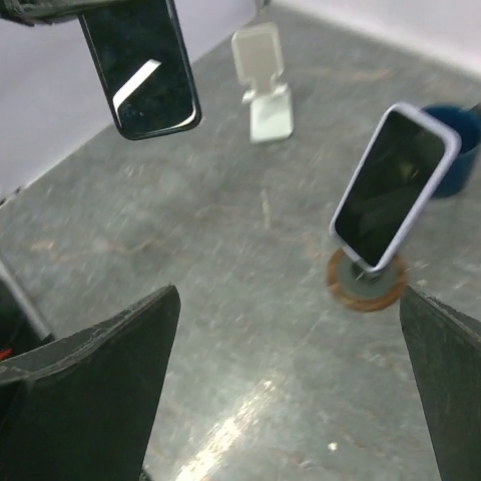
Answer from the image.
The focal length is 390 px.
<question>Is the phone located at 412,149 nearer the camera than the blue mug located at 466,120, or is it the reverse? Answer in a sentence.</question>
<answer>That would be the phone.</answer>
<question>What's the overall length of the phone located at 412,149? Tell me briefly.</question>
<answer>Around 6.2 in, longest side.</answer>
